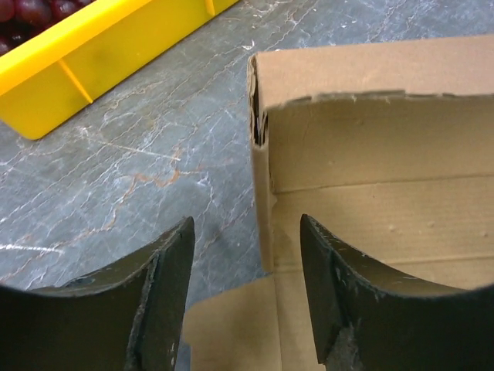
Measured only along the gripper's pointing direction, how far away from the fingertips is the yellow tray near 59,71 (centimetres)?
9.6cm.
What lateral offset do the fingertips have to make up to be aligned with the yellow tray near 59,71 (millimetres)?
Approximately 119mm left.
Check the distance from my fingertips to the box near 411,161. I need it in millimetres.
The gap is 103mm.
